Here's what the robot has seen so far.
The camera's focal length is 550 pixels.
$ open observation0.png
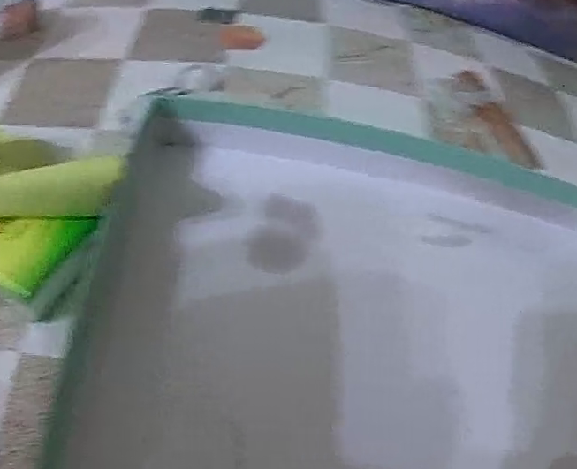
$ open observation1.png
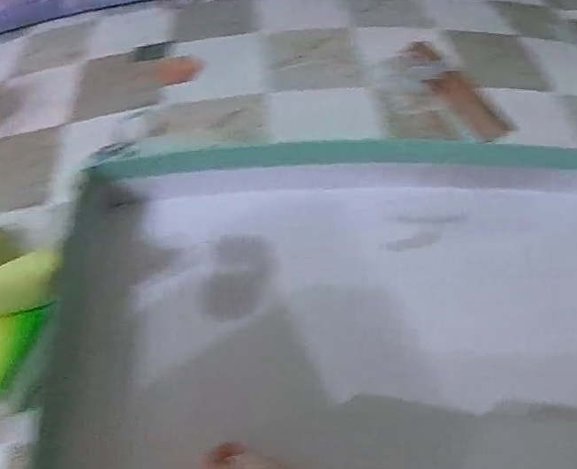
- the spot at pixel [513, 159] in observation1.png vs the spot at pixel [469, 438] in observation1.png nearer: The spot at pixel [469, 438] in observation1.png.
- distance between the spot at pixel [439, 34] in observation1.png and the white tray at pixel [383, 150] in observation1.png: 0.16 metres.
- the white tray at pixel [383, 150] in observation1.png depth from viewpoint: 0.26 metres.
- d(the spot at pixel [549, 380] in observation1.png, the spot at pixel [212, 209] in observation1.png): 0.17 metres.
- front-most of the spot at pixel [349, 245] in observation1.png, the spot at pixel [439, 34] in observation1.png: The spot at pixel [349, 245] in observation1.png.
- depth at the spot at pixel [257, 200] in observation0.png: 0.26 metres.
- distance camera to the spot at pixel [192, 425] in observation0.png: 0.19 metres.
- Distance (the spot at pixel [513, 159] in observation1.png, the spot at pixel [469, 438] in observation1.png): 0.14 metres.
